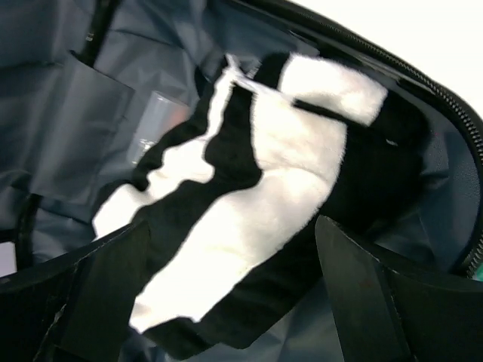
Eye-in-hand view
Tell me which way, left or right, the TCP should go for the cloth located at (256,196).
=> The cloth located at (256,196)? right.
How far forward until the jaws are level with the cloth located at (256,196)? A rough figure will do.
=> Looks like 4 centimeters.
